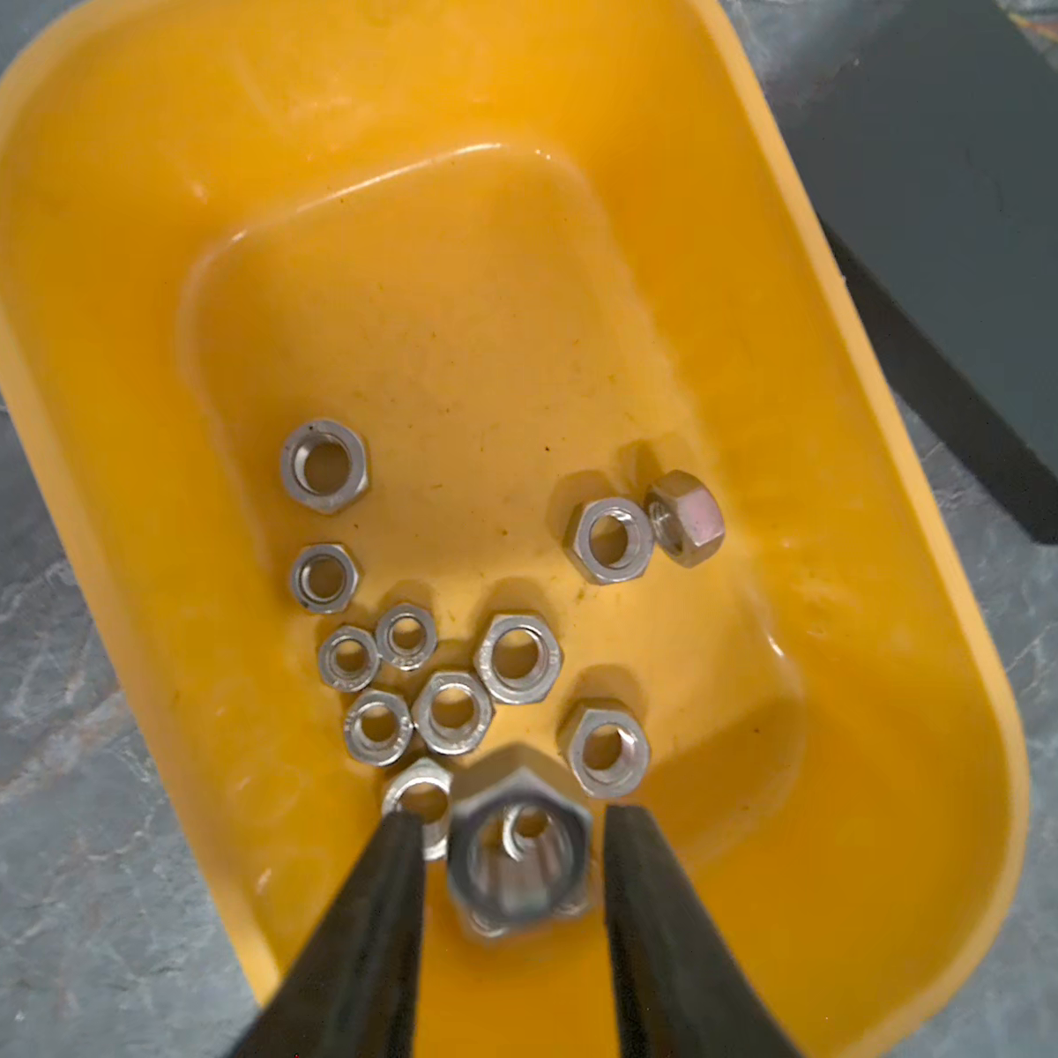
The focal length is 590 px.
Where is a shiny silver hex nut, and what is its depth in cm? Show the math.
Location: (687, 519)
Endpoints: (654, 533), (716, 501)
Size in the image = √((716 - 654)² + (533 - 501)²) = 70 px
True size ≈ 2.0 cm
Distance = focal length × true size / size in the image = 590 × 2.0 / 70 = 16.9 cm
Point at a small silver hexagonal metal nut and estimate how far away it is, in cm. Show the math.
Location: (616, 509)
Endpoints: (567, 550), (652, 532)
Size in the image = √((652 - 567)² + (550 - 532)²) = 87 px
True size ≈ 2.6 cm
Distance = focal length × true size / size in the image = 590 × 2.6 / 87 = 17.6 cm
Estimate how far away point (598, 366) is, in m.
0.189
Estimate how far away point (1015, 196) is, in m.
0.190
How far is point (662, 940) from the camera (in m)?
0.067
